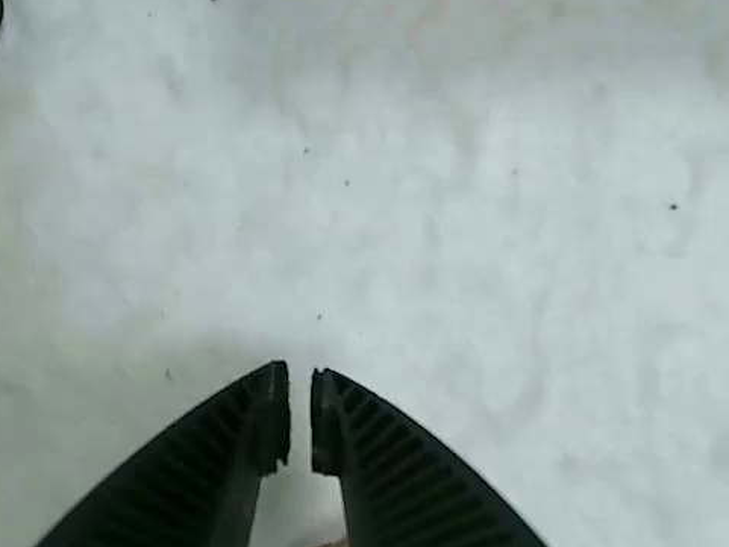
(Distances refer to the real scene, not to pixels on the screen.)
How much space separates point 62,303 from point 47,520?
4.2 centimetres

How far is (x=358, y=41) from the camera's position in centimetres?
13.9

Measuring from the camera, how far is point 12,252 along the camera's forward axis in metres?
0.135

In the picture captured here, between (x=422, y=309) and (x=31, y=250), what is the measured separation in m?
0.079

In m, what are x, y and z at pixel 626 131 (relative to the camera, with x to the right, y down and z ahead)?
(0.051, -0.028, 0.138)

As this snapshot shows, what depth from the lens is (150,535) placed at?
0.087 m

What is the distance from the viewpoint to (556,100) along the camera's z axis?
0.139 m

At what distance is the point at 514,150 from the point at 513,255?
0.068ft

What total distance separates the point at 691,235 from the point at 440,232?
4.8 cm

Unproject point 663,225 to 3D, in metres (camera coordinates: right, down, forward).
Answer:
(0.058, -0.009, 0.135)

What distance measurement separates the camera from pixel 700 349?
0.436 feet

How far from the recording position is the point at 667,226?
13.5 cm

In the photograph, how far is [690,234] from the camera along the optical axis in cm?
13.5

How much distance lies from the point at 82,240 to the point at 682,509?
4.99 inches

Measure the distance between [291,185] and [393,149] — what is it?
22 mm

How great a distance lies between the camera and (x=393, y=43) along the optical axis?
0.139 m

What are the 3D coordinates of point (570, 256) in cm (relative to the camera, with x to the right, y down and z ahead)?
(4.0, -0.3, 13.5)

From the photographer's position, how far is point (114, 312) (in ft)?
0.438
